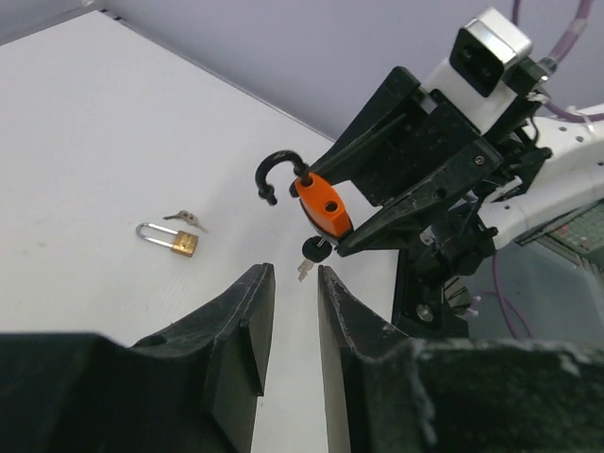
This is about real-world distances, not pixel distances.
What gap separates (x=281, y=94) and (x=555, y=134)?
0.548 meters

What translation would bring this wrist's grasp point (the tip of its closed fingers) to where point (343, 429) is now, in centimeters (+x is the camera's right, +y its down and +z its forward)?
(1.2, 2.1, -8.2)

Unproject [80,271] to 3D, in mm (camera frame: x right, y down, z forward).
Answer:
(-247, 45, 400)

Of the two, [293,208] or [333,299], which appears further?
[293,208]

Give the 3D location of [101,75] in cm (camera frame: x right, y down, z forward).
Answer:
(-33.2, -25.0, 59.3)

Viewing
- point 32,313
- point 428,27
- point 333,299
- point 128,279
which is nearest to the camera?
point 333,299

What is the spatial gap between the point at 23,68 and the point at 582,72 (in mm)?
879

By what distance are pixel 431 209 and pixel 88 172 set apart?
1.422 ft

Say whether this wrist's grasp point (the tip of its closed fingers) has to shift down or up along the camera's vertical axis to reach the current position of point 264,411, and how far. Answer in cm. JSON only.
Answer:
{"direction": "down", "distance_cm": 18.1}

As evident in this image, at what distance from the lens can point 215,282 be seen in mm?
462

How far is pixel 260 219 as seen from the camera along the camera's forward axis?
0.554 metres

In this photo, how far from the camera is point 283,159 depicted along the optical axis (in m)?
0.217

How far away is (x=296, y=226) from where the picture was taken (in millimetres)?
577

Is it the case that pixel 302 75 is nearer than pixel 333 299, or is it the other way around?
pixel 333 299

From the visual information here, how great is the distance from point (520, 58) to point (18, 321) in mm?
467

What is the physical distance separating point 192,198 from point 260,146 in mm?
185

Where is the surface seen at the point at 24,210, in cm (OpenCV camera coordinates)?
(-31.8, -2.2, 41.2)

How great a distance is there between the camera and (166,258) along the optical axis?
17.82 inches

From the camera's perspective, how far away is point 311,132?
2.467 ft

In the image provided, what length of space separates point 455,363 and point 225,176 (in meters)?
0.568

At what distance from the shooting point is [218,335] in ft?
0.251

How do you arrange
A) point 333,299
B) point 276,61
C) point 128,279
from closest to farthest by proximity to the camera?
point 333,299, point 128,279, point 276,61

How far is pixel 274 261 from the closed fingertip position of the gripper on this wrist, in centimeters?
37.3

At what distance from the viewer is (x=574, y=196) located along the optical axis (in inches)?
18.31

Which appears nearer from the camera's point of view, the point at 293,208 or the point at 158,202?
the point at 158,202

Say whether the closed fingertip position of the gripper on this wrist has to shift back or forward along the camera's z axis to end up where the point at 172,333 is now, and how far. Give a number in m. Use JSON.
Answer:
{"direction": "back", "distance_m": 0.071}

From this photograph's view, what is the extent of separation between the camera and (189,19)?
72.9 cm
